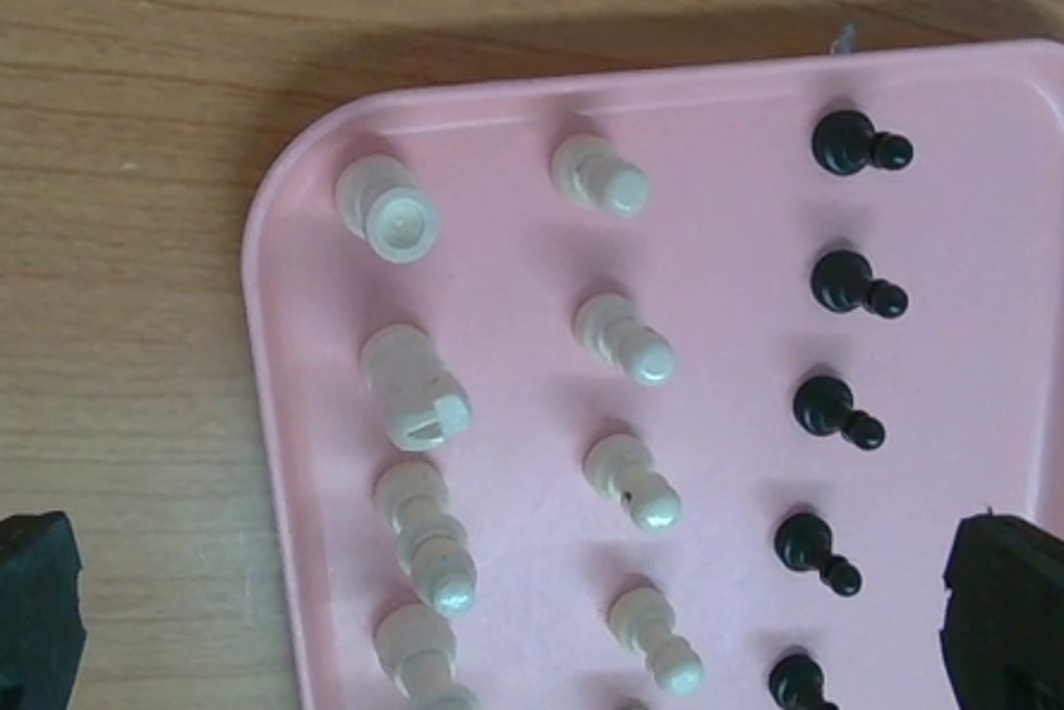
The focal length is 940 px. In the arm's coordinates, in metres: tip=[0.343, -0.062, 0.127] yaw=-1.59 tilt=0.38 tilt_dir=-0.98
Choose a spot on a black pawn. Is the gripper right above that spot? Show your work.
Black pawn: pixel (842, 277)
Spot straight below the gripper: (348, 290)
Gap right in the picture ≈ 0.120 m
Gap up in the picture ≈ -0.006 m
Picture right, in the arm's axes = (cos(yaw), sin(yaw)) = (cos(-1.59), sin(-1.59)) = (-0.019, -1.000)
Picture up, in the arm's axes = (-sin(yaw), cos(yaw)) = (1.000, -0.019)
Move = gap right × picture right + gap up × picture up = 0.120 × (-0.019, -1.000) + (-0.006) × (1.000, -0.019) = (-0.008, -0.120) m
New position = tip + move = (0.343, -0.062) + (-0.008, -0.120) = (0.335, -0.182) m
Distance to move = √((-0.008)² + (-0.120)²) = 0.120 m
Lined up (within 0.02 m)? 0.120 ≥ 0.02, so no
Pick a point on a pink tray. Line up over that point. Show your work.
Pink tray: pixel (998, 231)
Spot straight below the gripper: (348, 290)
Gap right in the picture ≈ 0.171 m
Gap up in the picture ≈ 0.001 m
Picture right, in the arm's axes = (cos(yaw), sin(yaw)) = (cos(-1.59), sin(-1.59)) = (-0.019, -1.000)
Picture up, in the arm's axes = (-sin(yaw), cos(yaw)) = (1.000, -0.019)
Move = gap right × picture right + gap up × picture up = 0.171 × (-0.019, -1.000) + 0.001 × (1.000, -0.019) = (-0.002, -0.171) m
New position = tip + move = (0.343, -0.062) + (-0.002, -0.171) = (0.341, -0.233) m
Distance to move = √((-0.002)² + (-0.171)²) = 0.171 m
Already lined up (within 0.02 m)? 0.171 ≥ 0.02, so no
